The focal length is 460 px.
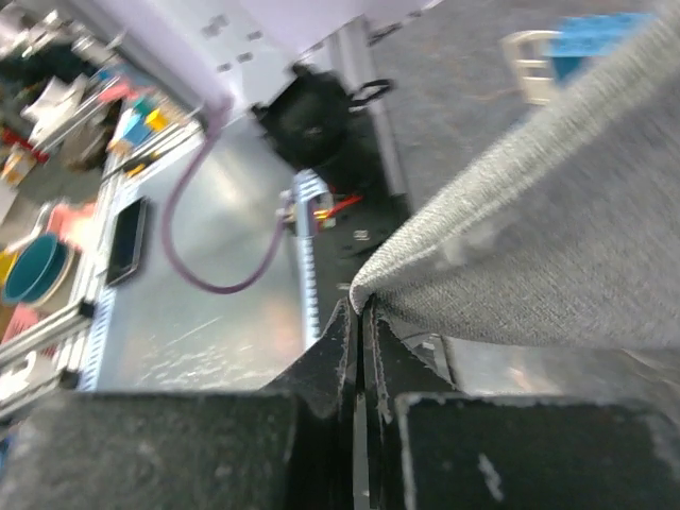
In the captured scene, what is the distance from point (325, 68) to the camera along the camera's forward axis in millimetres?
651

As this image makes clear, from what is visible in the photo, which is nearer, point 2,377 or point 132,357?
point 132,357

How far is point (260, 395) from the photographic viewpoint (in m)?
0.035

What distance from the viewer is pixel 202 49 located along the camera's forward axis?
35.1 cm

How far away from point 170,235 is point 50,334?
24.3 cm

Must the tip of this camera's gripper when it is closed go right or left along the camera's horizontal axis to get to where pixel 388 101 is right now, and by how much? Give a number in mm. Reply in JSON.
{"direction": "right", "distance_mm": 50}

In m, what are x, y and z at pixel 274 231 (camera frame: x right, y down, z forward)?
(-0.076, -0.028, 0.546)

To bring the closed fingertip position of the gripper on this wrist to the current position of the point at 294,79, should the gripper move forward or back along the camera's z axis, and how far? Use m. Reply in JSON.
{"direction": "forward", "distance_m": 0.228}

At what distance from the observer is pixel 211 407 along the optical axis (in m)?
0.034

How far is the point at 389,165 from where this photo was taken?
488 millimetres

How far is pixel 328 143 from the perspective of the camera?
419 millimetres

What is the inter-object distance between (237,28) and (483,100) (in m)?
0.246

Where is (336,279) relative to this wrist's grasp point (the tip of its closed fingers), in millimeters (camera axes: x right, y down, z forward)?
(-10, 7, 302)

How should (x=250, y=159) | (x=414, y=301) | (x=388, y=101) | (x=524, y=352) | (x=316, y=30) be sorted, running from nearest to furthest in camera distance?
(x=414, y=301) → (x=524, y=352) → (x=388, y=101) → (x=250, y=159) → (x=316, y=30)

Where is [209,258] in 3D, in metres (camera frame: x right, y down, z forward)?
(-0.165, 0.005, 0.595)

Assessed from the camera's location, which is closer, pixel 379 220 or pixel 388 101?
pixel 379 220

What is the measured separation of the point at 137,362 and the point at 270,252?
224mm

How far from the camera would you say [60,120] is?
118.8cm

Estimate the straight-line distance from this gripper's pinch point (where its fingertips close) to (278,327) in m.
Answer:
0.333

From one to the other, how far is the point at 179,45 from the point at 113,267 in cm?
33.9

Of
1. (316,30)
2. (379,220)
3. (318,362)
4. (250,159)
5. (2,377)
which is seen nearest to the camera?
(318,362)

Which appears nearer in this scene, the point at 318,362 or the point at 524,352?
the point at 318,362

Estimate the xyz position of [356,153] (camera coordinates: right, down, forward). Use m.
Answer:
(0.017, -0.100, 0.455)

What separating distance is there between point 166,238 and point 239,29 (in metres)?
0.401

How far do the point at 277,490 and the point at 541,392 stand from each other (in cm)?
31.6

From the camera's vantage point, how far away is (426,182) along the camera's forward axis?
0.448m

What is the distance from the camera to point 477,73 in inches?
18.76
